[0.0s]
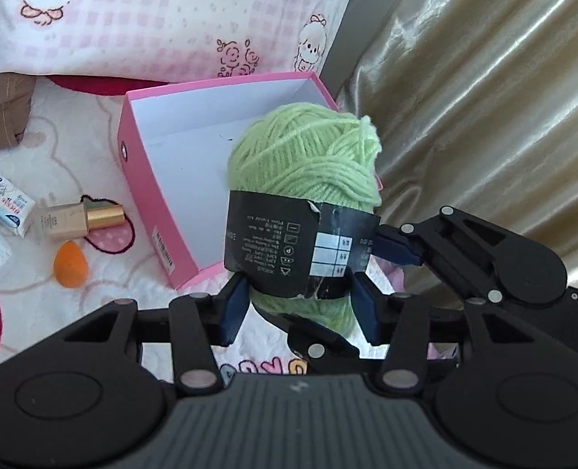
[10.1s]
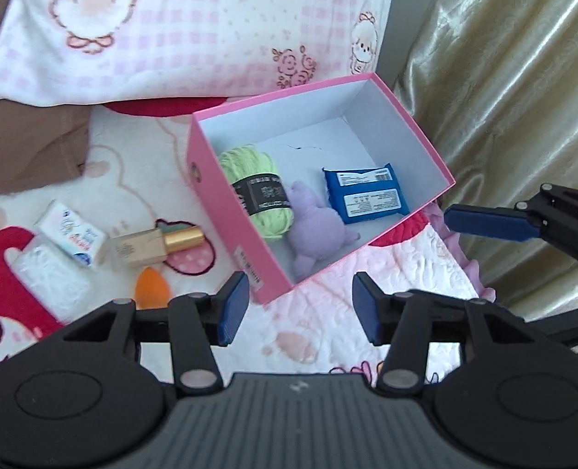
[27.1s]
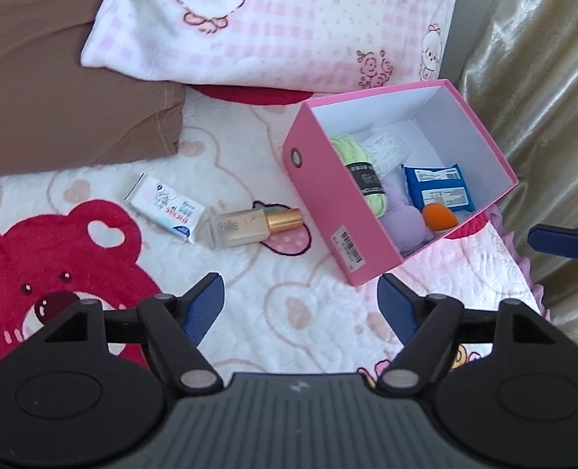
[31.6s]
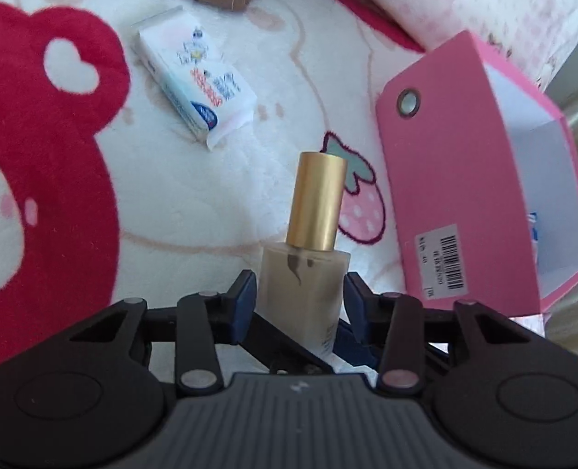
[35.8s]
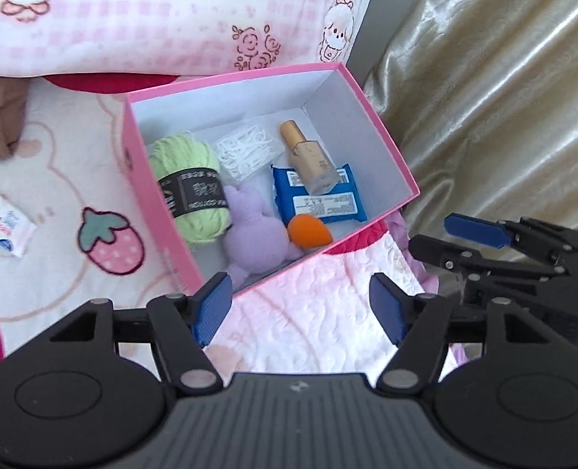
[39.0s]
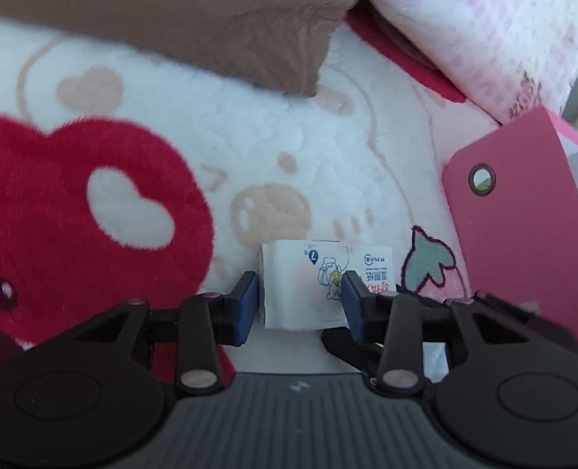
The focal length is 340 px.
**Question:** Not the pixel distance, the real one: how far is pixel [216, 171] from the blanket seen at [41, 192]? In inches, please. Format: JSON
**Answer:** {"estimate_in": 3.3}

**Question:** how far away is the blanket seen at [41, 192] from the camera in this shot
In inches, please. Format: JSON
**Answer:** {"estimate_in": 4.5}

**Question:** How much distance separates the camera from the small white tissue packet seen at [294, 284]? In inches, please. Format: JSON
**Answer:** {"estimate_in": 5.7}

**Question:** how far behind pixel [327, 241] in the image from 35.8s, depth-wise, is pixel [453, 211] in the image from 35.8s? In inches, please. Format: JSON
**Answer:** {"estimate_in": 14.1}

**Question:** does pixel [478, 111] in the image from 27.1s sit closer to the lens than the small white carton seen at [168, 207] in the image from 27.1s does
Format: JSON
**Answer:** {"estimate": false}

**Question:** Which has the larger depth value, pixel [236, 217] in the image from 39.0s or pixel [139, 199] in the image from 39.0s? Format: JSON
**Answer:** {"estimate": "pixel [236, 217] in the image from 39.0s"}

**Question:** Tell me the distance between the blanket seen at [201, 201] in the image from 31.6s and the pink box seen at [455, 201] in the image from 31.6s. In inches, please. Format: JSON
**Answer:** {"estimate_in": 6.4}

